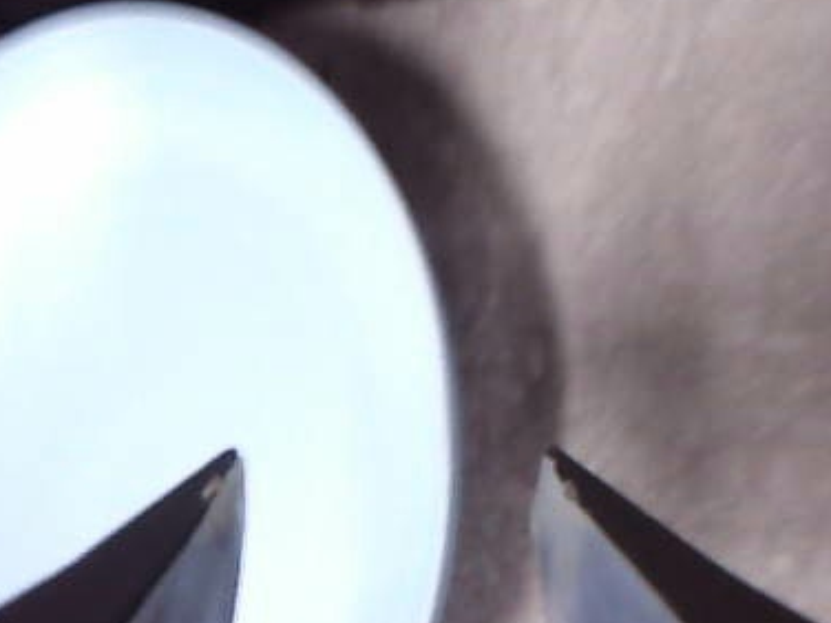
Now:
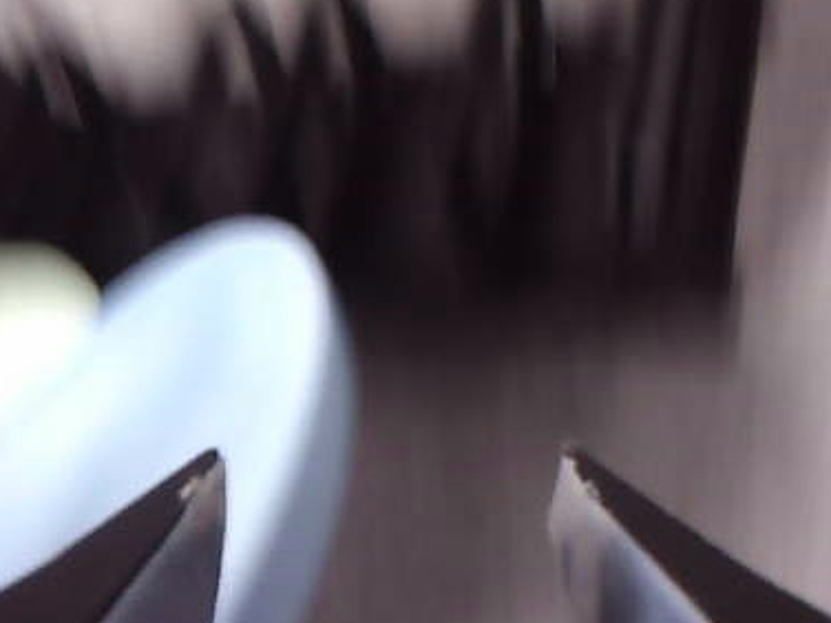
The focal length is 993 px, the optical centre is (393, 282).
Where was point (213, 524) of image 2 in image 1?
on the gripper
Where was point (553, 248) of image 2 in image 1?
out of view
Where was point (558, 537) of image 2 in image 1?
on the gripper
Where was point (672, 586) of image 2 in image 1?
on the gripper
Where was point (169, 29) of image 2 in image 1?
out of view
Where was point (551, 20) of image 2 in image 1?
out of view
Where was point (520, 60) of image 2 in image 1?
out of view
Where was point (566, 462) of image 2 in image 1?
on the gripper
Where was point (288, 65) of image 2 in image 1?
out of view
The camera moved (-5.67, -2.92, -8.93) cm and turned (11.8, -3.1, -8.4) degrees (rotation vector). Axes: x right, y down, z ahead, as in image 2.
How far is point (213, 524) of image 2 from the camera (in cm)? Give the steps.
Same point in image 1: it moves with the camera, so can't triangulate
Depth: about 11.9 cm
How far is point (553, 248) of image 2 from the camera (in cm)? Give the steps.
Same point in image 1: out of view, so can't triangulate
Depth: about 32.4 cm
